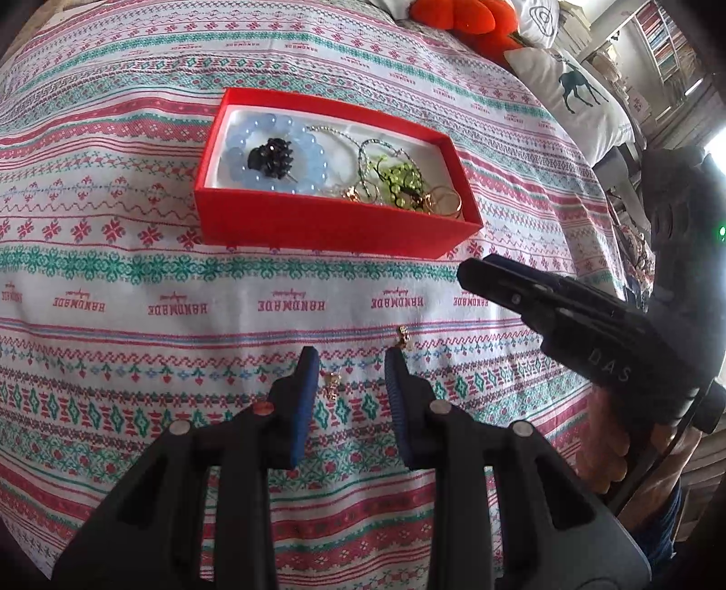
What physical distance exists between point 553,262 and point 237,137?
1.205ft

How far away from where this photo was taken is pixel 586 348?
6.8cm

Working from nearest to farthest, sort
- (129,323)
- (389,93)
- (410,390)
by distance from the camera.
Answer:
(410,390) < (129,323) < (389,93)

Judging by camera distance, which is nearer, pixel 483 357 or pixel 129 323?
pixel 129 323

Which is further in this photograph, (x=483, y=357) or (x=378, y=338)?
(x=483, y=357)

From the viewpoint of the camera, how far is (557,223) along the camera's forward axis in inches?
12.74

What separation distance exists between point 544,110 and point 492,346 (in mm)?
436

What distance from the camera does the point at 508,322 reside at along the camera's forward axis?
231mm

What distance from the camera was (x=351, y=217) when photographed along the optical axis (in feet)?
0.49

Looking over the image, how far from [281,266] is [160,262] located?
0.08m

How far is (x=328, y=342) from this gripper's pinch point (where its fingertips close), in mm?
37

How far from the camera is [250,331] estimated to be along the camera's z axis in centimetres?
14.8

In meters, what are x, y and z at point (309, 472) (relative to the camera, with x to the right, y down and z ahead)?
(-0.022, 0.102, 0.127)

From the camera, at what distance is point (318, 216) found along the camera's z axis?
14.4 cm

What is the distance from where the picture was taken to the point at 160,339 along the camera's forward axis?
0.13 meters

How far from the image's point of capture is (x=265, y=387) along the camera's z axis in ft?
0.47

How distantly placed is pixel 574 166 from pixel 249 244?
530 mm

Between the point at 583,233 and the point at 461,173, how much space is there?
31.8 cm

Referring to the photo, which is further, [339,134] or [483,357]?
[483,357]

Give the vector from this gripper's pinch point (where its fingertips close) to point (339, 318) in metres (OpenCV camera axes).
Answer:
(-0.007, -0.015, 0.041)

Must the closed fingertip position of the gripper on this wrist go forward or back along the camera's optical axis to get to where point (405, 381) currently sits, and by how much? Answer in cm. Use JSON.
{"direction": "back", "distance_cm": 3.6}

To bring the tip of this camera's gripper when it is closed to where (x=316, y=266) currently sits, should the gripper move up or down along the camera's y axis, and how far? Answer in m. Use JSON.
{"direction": "up", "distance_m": 0.047}

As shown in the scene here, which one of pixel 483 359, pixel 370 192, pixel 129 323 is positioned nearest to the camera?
pixel 129 323

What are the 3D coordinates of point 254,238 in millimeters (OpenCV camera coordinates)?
(-57, -29, 158)

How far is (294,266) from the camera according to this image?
168 millimetres

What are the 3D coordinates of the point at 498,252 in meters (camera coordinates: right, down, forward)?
(0.145, -0.033, 0.246)

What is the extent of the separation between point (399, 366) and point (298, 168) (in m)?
0.12
